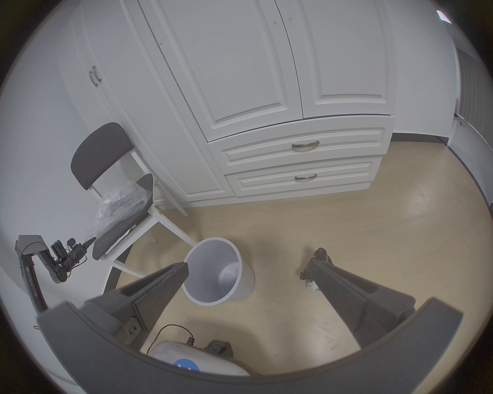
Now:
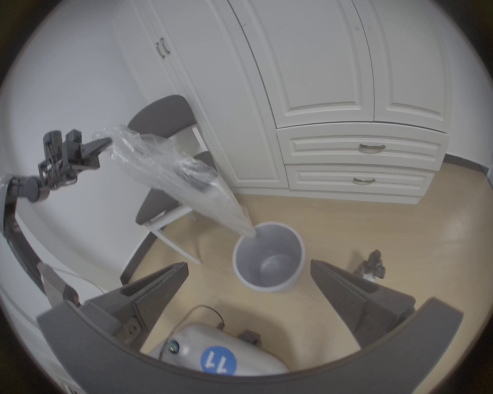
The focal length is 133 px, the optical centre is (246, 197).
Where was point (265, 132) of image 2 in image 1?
[198, 147]
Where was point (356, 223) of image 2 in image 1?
[305, 219]
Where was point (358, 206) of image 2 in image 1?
[306, 202]
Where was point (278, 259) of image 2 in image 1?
[233, 268]
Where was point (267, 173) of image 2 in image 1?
[211, 185]
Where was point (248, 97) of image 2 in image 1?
[175, 116]
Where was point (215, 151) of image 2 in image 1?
[158, 171]
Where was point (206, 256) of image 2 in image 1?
hidden
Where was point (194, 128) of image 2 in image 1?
[133, 152]
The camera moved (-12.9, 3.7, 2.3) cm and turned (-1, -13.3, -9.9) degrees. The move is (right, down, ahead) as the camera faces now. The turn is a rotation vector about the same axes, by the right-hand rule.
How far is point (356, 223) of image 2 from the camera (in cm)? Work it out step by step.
Match in image 1: (305, 219)
Lens distortion: too large to triangulate
Depth: about 54.5 cm
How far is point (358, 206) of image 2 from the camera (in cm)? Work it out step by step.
Match in image 1: (306, 202)
Lens distortion: too large to triangulate
Depth: about 59.7 cm
